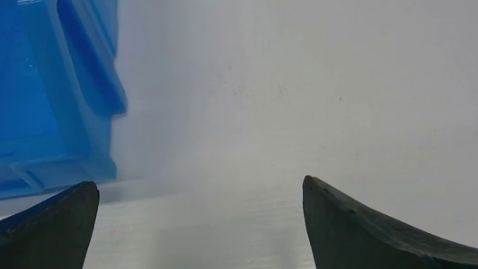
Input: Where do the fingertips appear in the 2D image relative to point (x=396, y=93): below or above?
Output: Below.
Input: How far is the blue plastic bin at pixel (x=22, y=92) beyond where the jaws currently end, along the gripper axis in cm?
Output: 11.1 centimeters.
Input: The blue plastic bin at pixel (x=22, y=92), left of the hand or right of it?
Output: Left.
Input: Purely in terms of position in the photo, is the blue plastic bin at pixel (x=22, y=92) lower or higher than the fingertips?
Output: Higher.
